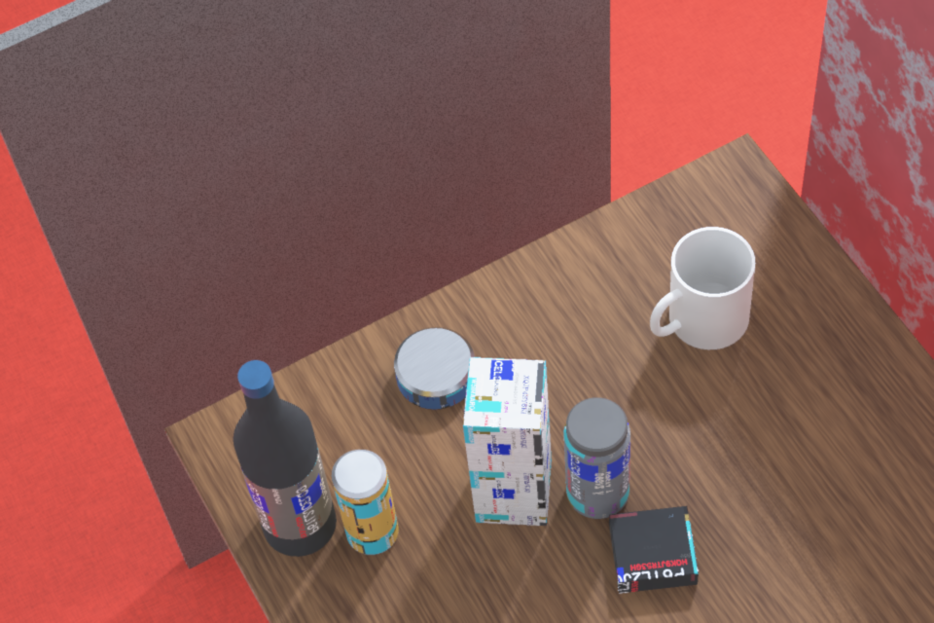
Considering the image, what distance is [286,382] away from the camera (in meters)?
2.13

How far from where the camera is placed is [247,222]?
2464 millimetres

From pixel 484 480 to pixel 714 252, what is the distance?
0.37m

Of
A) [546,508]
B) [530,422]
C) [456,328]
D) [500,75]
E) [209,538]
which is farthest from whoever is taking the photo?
[209,538]

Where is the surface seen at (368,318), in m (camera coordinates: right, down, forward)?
(-0.137, 0.010, 2.775)

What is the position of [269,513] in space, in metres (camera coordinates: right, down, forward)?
(-0.191, 0.196, 1.949)

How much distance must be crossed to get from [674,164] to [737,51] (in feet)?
0.88

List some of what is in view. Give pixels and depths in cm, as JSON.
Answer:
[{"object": "jar", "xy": [597, 458], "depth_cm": 191.6}, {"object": "bottle", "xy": [282, 467], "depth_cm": 186.6}]

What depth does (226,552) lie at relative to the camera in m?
3.07

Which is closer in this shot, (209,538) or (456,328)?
(456,328)

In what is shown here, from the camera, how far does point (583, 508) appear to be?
6.592 feet

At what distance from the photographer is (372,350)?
214.8cm

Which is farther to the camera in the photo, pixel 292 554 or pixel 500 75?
pixel 500 75

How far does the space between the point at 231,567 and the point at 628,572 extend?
3.990ft

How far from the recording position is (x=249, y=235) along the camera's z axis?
2486 mm

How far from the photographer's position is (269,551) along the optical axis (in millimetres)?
2030

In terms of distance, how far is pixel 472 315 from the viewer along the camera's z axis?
216.3 centimetres

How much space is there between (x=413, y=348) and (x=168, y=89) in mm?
405
